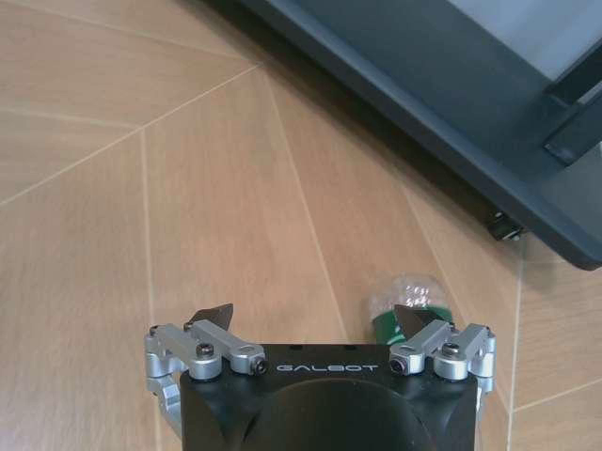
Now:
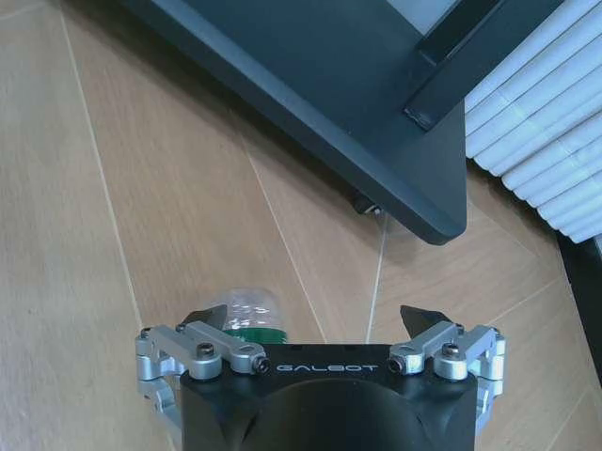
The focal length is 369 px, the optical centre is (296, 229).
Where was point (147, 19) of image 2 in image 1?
[337, 73]
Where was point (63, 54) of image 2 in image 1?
[269, 101]
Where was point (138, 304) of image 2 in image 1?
[331, 286]
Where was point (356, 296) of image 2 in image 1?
[500, 311]
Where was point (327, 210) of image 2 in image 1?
[468, 234]
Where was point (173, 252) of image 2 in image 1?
[352, 251]
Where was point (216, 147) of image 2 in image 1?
[376, 173]
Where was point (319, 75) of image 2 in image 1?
[468, 115]
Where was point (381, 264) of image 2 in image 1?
[521, 288]
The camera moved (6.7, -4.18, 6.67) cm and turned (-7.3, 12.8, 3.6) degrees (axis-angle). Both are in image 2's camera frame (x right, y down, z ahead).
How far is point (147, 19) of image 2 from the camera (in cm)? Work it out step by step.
In image 1: (337, 73)
Lens distortion: small
Corrected for the turn = (337, 73) rotated by (7.3, -12.8, -3.6) degrees = (242, 14)
Shift in x = 242 - 147 = 95 px
Pixels from centre = 242 - 296 = -54 px
Depth = (focal length * move right - pixels from centre * move ahead) / shift = (369 * 6.7 - (-54) * 6.67) / 95 = (2472.3 - (-360.18)) / 95 = 2832.48 / 95 = 29.8 cm
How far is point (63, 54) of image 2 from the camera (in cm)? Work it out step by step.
In image 1: (269, 101)
Lens distortion: small
Corrected for the turn = (269, 101) rotated by (7.3, -12.8, -3.6) degrees = (169, 43)
Shift in x = 169 - 63 = 106 px
Pixels from centre = 169 - 296 = -127 px
Depth = (focal length * move right - pixels from centre * move ahead) / shift = (369 * 6.7 - (-127) * 6.67) / 106 = (2472.3 - (-847.09)) / 106 = 3319.39 / 106 = 31.3 cm
